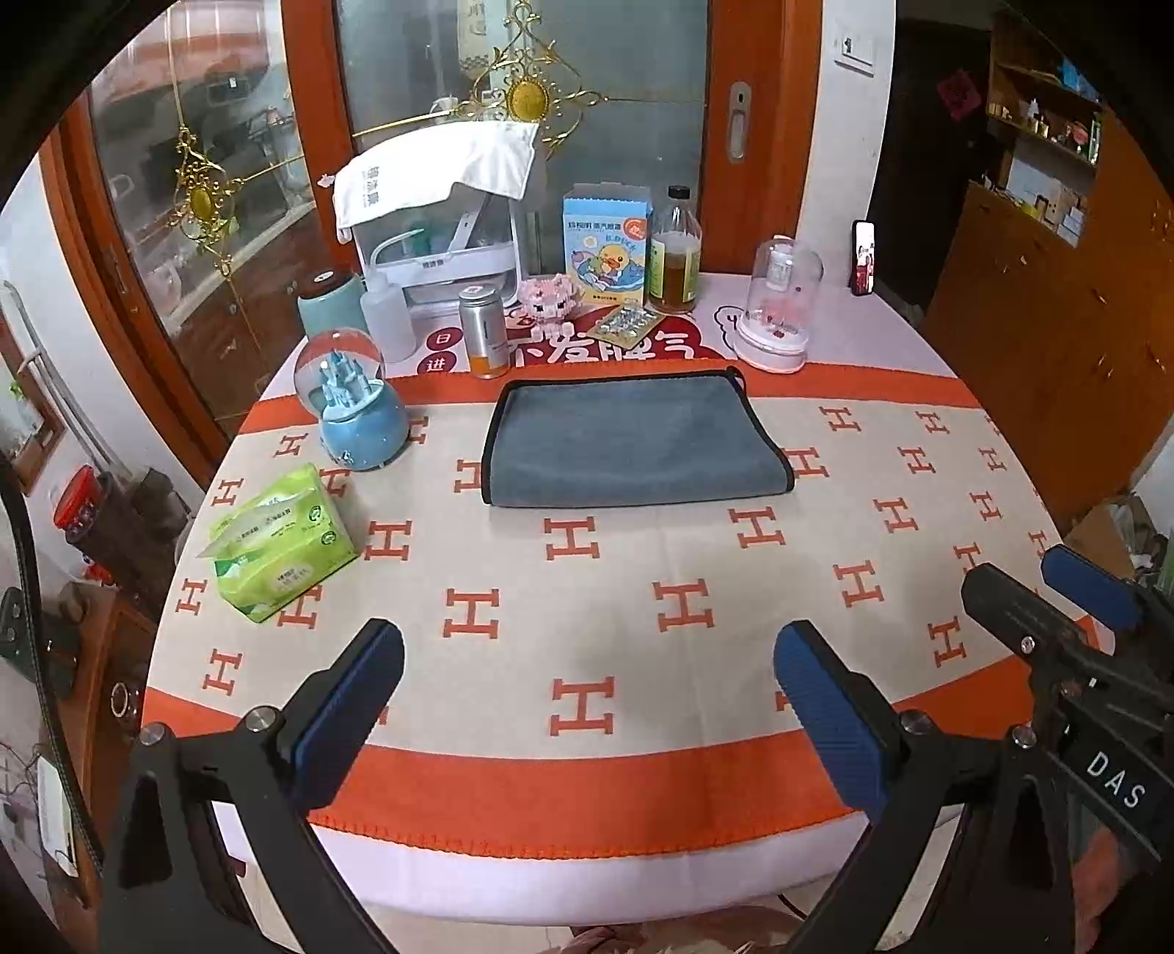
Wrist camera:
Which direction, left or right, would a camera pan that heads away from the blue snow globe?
right
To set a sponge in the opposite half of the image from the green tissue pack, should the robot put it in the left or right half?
right
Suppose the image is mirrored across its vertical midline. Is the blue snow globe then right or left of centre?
right
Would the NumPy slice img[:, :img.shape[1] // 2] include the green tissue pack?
yes
